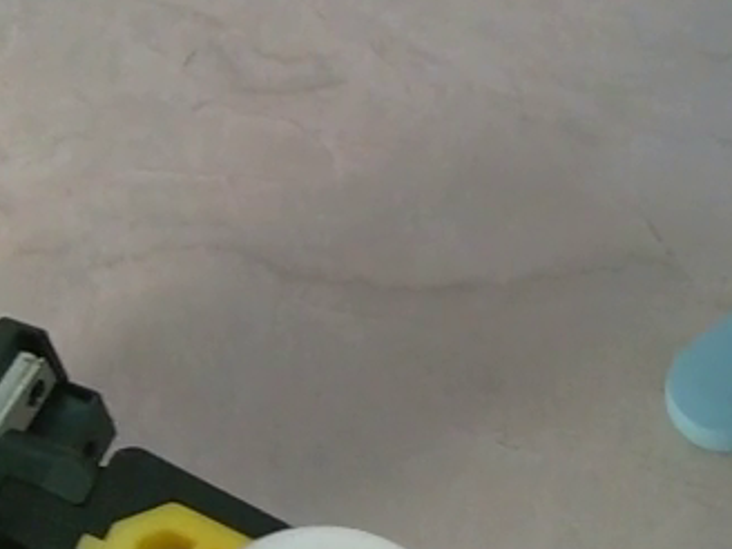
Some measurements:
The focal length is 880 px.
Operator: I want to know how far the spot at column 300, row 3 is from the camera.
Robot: 21 inches.
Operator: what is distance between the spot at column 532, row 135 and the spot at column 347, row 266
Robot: 4 inches.
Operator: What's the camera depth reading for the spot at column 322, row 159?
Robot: 18 inches.
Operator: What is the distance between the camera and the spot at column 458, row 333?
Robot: 15 inches.
